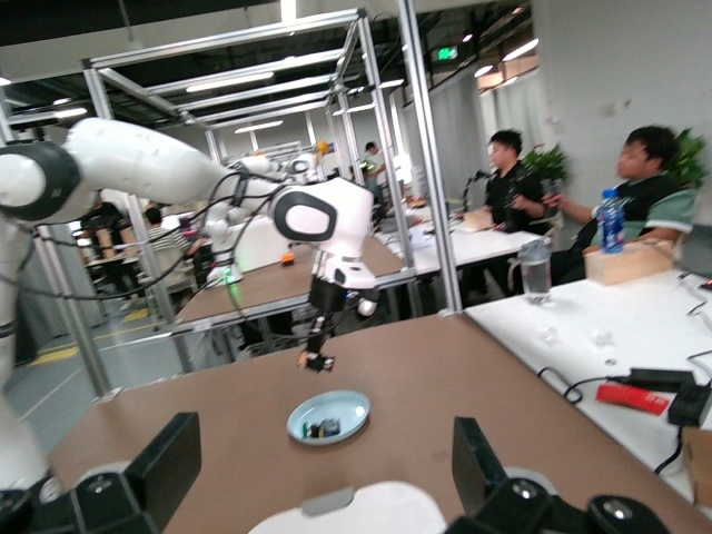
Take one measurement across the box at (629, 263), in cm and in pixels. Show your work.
Physical span ≈ 11.6 cm
Edges: (626, 245), (633, 278)
Span in the image = √((633 − 626)² + (278 − 245)²) = 34 px
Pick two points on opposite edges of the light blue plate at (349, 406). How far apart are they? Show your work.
Physical span ≈ 18.8 cm
Edges: (287, 430), (370, 406)
Span in the image = √((370 − 287)² + (430 − 406)²) = 86 px
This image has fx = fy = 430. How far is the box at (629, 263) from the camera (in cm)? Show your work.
Depth = focal length × physical span ÷ span in the image = 430 × 11.6 ÷ 34 = 146.7 cm
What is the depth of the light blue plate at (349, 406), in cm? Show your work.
Depth = focal length × physical span ÷ span in the image = 430 × 18.8 ÷ 86 = 94.0 cm
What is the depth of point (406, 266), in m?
2.165
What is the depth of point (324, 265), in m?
0.705
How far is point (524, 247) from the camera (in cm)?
140.2
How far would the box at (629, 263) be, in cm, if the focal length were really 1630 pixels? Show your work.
Depth = focal length × physical span ÷ span in the image = 1630 × 11.6 ÷ 34 = 556.1 cm
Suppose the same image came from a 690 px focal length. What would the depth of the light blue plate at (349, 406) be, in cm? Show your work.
Depth = focal length × physical span ÷ span in the image = 690 × 18.8 ÷ 86 = 150.8 cm
